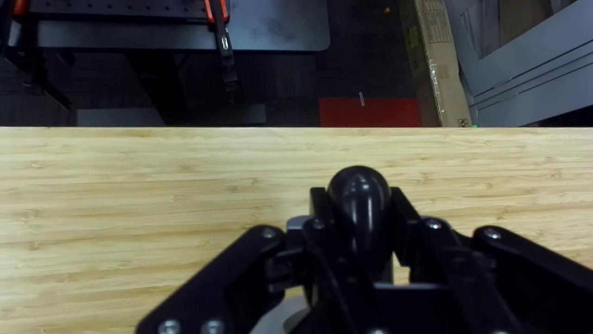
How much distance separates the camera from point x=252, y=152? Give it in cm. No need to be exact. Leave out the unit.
34
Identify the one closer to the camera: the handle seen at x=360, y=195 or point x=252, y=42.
handle seen at x=360, y=195
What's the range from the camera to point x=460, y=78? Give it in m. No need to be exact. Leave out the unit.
1.48
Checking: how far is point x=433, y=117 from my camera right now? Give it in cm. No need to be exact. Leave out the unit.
141
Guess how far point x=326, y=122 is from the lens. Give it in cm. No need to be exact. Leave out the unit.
141
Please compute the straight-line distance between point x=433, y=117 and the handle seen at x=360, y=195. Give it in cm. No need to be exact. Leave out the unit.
139
